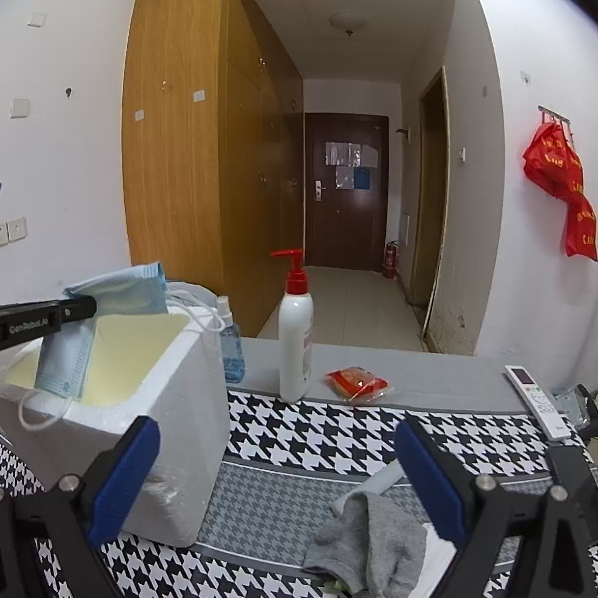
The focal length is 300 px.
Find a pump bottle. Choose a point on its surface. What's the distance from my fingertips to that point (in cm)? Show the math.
Where the fingertips would meet: pixel (278, 417), depth ~ 12.9 cm
Pump bottle: pixel (295, 333), depth ~ 36.0 cm
Ahead = object depth - fingertip depth = 36.0 - 12.9 = 23.1 cm
Right of the fingertips ~ 2.1 cm
Down from the fingertips ~ -3.7 cm
Distance = sqrt(ahead**2 + right**2 + down**2) = sqrt(23.1**2 + 2.1**2 + (-3.7)**2) = 23.5 cm
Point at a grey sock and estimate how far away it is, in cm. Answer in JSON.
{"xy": [373, 546], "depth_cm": 16.8}
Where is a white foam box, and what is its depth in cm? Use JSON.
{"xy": [187, 442], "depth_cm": 21.3}
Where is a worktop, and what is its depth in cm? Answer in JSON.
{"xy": [290, 491], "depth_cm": 27.8}
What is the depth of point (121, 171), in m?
1.310
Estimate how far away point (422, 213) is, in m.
2.289
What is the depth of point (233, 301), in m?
1.662
